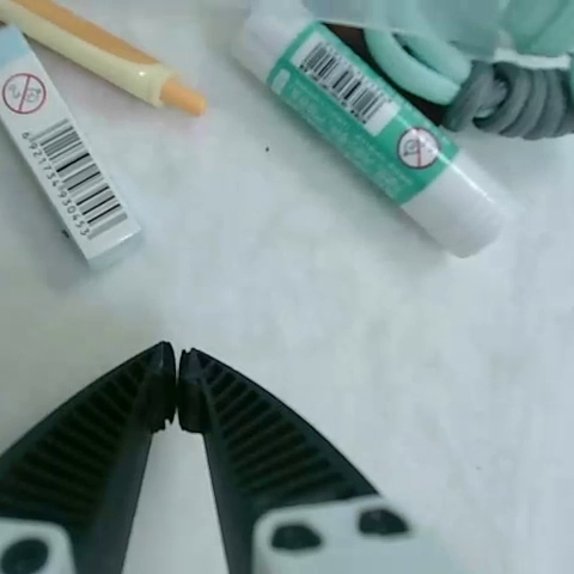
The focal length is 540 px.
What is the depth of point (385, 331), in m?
0.143
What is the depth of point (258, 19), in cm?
13.7
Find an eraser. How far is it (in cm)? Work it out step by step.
Pixel: (52, 156)
Edge pixels: (24, 159), (78, 128)
Apparent size = sqrt((78 - 24)^2 + (159 - 128)^2) = 62 px
Physical size ≈ 1.5 cm
Depth = focal length * physical size / apparent size = 540 * 1.5 / 62 = 13.1 cm
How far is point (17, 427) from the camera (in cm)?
13.6
